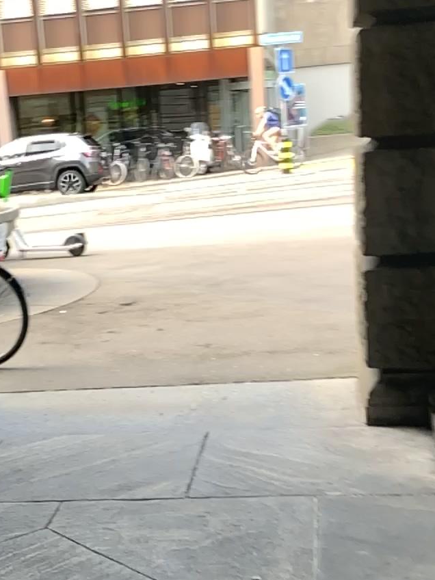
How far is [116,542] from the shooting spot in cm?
369

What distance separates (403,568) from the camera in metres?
3.37

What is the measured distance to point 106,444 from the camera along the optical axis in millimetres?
4844

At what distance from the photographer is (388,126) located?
4.83 m

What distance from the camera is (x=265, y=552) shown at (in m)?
3.55

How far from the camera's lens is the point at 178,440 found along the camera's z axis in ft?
16.0

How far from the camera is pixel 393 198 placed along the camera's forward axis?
4911 mm
